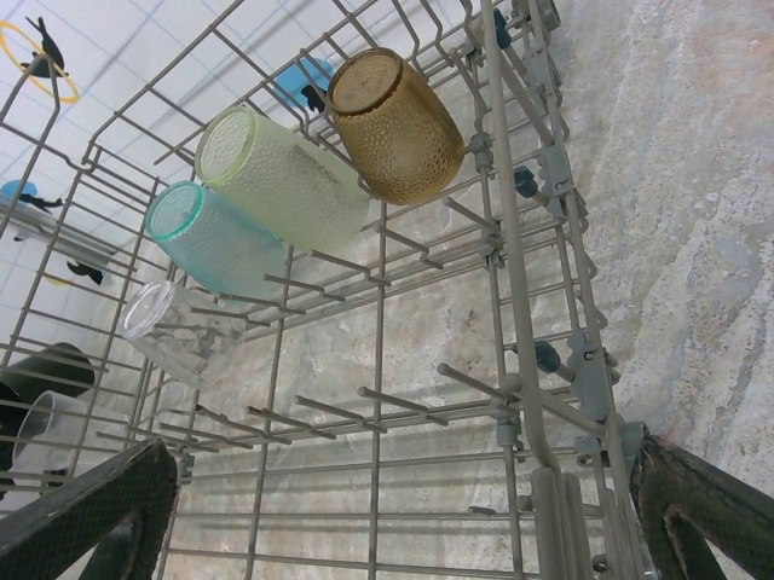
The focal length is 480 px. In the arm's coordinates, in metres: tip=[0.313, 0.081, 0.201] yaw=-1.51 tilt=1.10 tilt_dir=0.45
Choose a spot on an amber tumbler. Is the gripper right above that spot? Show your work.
Amber tumbler: at (402, 138)
Going straight down, the gripper lands at: (636, 517)
Error right in the picture ≈ -0.059 m
Error up in the picture ≈ 0.202 m
Picture right, in the arm's axes = (cos(yaw), sin(yaw)) = (cos(-1.51), sin(-1.51)) = (0.061, -0.998)
Picture up, in the arm's axes = (-sin(yaw), cos(yaw)) = (0.998, 0.061)
Move = error right * picture right + error up * picture up = -0.059 * (0.061, -0.998) + 0.202 * (0.998, 0.061) = (0.198, 0.071) m
New position = tip + move = (0.313, 0.081) + (0.198, 0.071) = (0.511, 0.152) m
Length of the move = sqrt(0.198^2 + 0.071^2) = 0.210 m
Lined up (within 0.02 m)? 0.210 >= 0.02, so no
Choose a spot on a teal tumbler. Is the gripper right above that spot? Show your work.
Teal tumbler: at (215, 242)
Going straight down, the gripper lands at: (636, 517)
Error right in the picture ≈ -0.233 m
Error up in the picture ≈ 0.195 m
Picture right, in the arm's axes = (cos(yaw), sin(yaw)) = (cos(-1.51), sin(-1.51)) = (0.061, -0.998)
Picture up, in the arm's axes = (-sin(yaw), cos(yaw)) = (0.998, 0.061)
Move = error right * picture right + error up * picture up = -0.233 * (0.061, -0.998) + 0.195 * (0.998, 0.061) = (0.180, 0.244) m
New position = tip + move = (0.313, 0.081) + (0.180, 0.244) = (0.493, 0.325) m
Length of the move = sqrt(0.180^2 + 0.244^2) = 0.303 m
Lined up (within 0.02 m)? 0.303 >= 0.02, so no
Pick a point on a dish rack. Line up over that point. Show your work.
Dish rack: at (413, 272)
Going straight down, the gripper lands at: (636, 517)
Error right in the picture ≈ -0.106 m
Error up in the picture ≈ 0.164 m
Picture right, in the arm's axes = (cos(yaw), sin(yaw)) = (cos(-1.51), sin(-1.51)) = (0.061, -0.998)
Picture up, in the arm's axes = (-sin(yaw), cos(yaw)) = (0.998, 0.061)
Move = error right * picture right + error up * picture up = -0.106 * (0.061, -0.998) + 0.164 * (0.998, 0.061) = (0.157, 0.116) m
New position = tip + move = (0.313, 0.081) + (0.157, 0.116) = (0.470, 0.197) m
Length of the move = sqrt(0.157^2 + 0.116^2) = 0.195 m
Lined up already (within 0.02 m)? 0.195 >= 0.02, so no
